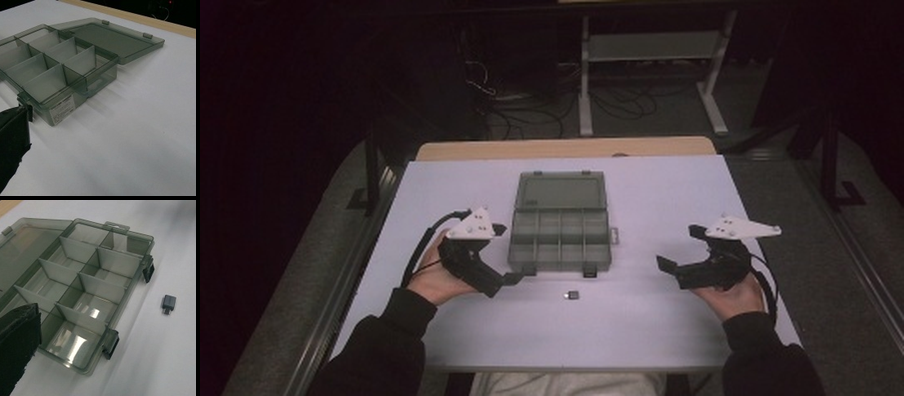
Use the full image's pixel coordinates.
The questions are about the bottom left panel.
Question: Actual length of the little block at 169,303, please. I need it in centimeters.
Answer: I make the little block at 169,303 about 2.5 cm.

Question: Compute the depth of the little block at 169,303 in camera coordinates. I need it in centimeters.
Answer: I'd say 22.7 cm.

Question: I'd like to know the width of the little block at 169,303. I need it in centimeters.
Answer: Somewhere near 1.6 cm.

